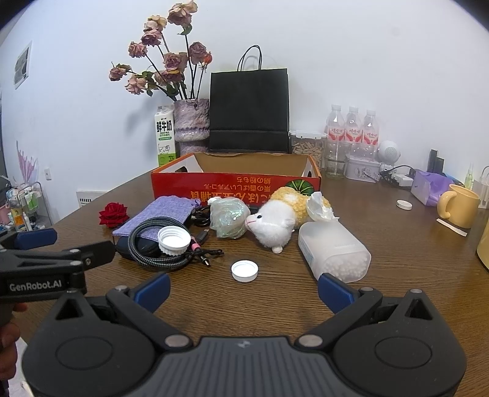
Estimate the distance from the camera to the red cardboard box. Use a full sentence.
From the viewpoint of this photo, the red cardboard box is 38.2 cm away.
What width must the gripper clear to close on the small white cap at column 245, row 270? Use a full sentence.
In reality, the small white cap at column 245, row 270 is 3.0 cm wide.
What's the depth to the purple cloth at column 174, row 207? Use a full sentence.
Relative to the camera, the purple cloth at column 174, row 207 sits at a depth of 36.4 cm.
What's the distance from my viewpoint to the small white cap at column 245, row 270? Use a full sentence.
The small white cap at column 245, row 270 appears at a camera distance of 25.7 cm.
